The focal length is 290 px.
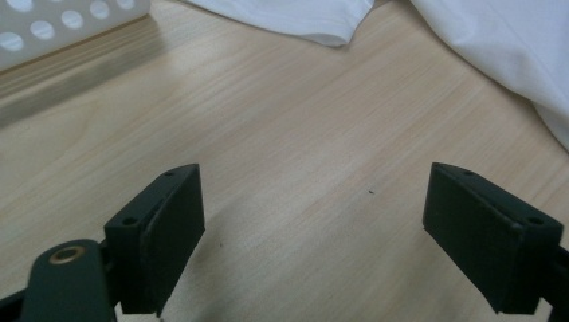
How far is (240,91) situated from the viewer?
0.504 feet

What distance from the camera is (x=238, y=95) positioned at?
0.15 meters

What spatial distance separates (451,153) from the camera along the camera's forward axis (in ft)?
0.46

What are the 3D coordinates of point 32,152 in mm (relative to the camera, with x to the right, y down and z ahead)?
(-114, -4, 131)

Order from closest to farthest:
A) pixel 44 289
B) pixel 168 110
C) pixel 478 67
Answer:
pixel 44 289 < pixel 168 110 < pixel 478 67

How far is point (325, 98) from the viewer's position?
154mm

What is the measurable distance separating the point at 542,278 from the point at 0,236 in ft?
0.57

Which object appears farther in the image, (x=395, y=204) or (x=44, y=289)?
(x=395, y=204)

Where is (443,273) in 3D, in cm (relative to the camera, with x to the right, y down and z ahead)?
(6.1, 4.3, 11.1)

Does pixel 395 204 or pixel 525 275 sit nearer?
pixel 525 275

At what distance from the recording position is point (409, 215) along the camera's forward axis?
0.403 ft

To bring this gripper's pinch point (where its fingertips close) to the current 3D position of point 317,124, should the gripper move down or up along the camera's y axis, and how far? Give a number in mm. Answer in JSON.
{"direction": "up", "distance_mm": 26}

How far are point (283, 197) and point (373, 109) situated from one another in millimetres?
69

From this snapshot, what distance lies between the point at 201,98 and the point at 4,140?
9.1cm

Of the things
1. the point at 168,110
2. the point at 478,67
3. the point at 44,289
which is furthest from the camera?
the point at 478,67

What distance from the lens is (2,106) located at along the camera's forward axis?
0.466ft

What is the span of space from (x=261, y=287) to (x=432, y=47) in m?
0.17

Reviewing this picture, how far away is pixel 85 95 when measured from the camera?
0.485ft

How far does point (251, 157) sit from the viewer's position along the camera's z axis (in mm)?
134

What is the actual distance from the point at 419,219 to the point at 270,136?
0.07 m

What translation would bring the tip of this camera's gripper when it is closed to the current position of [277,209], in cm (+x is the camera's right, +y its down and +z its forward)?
(-1.3, 1.3, 0.8)

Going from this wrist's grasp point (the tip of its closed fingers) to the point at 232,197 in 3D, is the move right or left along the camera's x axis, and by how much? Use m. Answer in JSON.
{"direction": "left", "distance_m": 0.032}

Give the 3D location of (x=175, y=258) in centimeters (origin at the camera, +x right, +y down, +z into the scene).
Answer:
(-2.9, 2.5, 7.6)

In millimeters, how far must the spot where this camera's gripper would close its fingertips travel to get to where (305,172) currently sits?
18

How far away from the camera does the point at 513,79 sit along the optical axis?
0.15m

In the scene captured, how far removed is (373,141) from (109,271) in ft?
0.39
